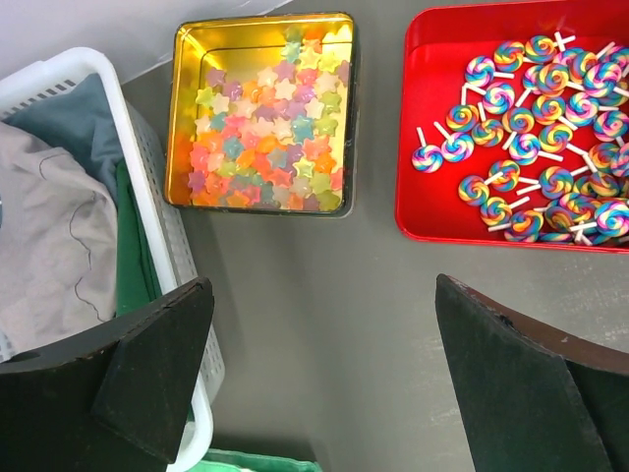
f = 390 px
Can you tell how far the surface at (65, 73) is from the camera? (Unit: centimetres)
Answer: From the lens, the surface at (65, 73) is about 31.6 centimeters away.
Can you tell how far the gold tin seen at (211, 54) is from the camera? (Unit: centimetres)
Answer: From the lens, the gold tin seen at (211, 54) is about 38.7 centimeters away.
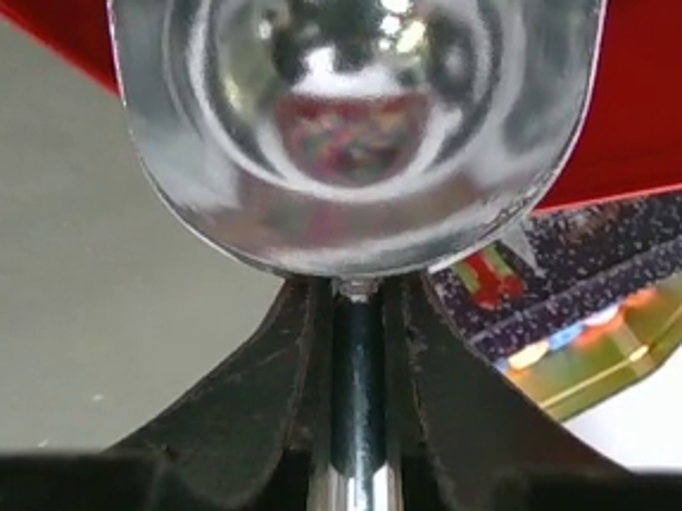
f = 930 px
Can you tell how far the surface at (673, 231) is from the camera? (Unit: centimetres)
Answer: From the lens, the surface at (673, 231) is about 36.1 centimeters away.
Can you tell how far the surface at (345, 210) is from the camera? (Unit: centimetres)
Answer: From the lens, the surface at (345, 210) is about 11.3 centimeters away.
